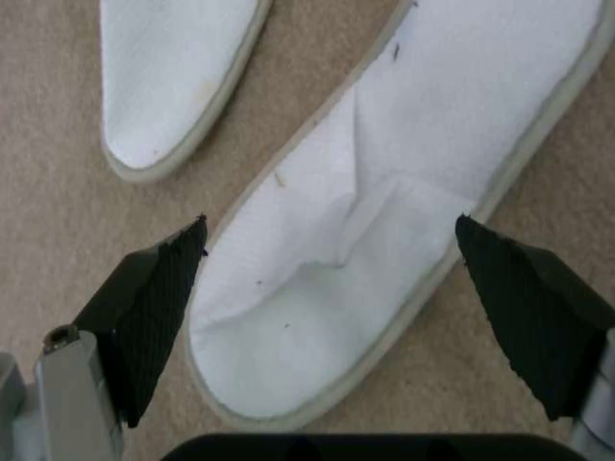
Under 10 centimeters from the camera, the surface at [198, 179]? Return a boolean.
false
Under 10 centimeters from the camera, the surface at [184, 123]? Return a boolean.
false
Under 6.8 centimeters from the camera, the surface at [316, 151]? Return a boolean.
false
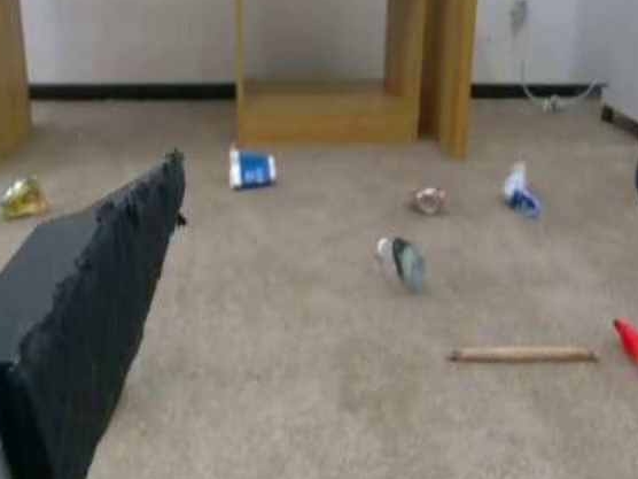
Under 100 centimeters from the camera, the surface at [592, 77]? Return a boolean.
false
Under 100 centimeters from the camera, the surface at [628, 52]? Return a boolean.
false
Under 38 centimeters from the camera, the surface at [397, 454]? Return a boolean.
false
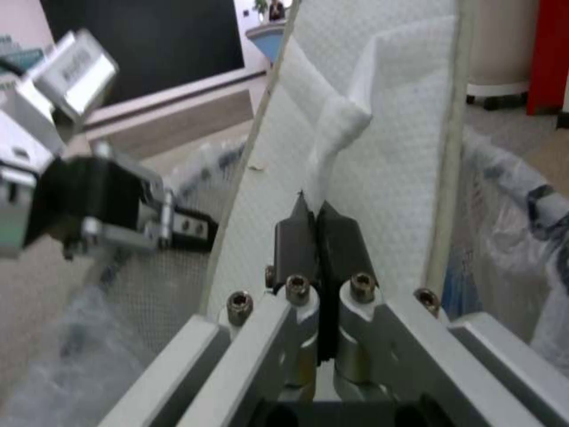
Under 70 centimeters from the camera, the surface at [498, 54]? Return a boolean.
false
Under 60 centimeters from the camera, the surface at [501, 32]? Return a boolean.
false
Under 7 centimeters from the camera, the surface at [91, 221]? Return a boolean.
false
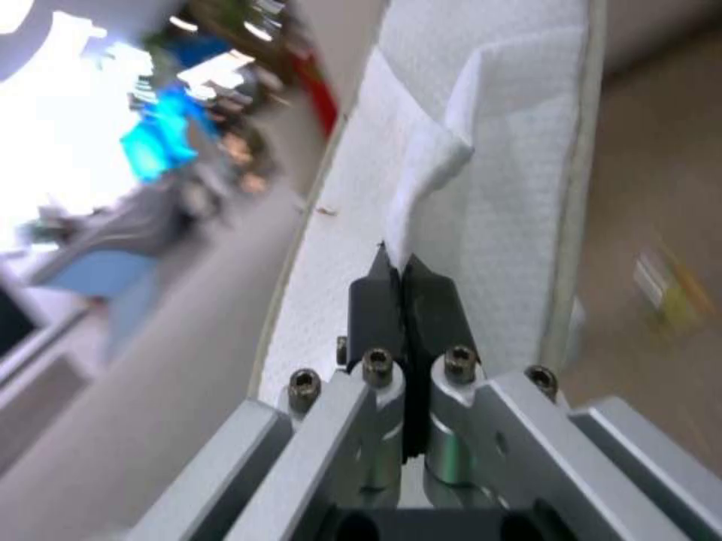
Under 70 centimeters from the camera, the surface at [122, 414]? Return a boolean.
false
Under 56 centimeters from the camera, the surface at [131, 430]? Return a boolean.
false
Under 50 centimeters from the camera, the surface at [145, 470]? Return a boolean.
false
